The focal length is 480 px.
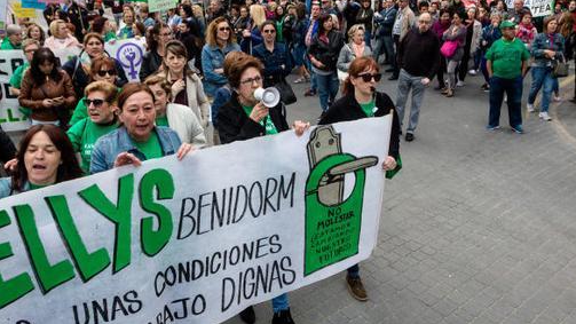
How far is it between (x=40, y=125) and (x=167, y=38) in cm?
485

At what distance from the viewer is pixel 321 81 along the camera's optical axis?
8.42 metres

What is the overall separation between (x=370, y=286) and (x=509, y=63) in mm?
5241

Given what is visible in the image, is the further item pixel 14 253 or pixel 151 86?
pixel 151 86

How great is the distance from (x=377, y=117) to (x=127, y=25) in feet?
28.7

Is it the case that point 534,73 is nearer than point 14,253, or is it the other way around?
point 14,253

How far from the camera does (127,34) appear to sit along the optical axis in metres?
9.89

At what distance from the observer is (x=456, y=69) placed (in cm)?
1131

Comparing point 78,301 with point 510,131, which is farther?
point 510,131

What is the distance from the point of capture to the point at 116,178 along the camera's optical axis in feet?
7.91

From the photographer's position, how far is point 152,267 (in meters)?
2.63

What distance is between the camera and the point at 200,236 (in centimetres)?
277

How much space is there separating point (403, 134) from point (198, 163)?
19.2ft

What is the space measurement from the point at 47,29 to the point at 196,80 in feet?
35.6

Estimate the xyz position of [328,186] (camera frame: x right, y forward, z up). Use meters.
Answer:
(0.27, 3.25, -0.16)

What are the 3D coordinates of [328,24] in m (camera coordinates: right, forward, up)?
(0.70, 8.25, 2.43)

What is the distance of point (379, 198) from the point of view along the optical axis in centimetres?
354

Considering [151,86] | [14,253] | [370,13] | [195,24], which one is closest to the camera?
[14,253]

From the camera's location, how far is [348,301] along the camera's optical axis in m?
4.01

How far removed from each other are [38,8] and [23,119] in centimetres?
613

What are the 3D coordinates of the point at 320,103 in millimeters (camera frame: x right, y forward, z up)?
(637, 9429, 1178)

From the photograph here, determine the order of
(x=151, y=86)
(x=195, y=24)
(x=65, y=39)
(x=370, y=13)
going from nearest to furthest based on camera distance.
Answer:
(x=151, y=86) < (x=65, y=39) < (x=195, y=24) < (x=370, y=13)

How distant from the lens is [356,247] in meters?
3.58
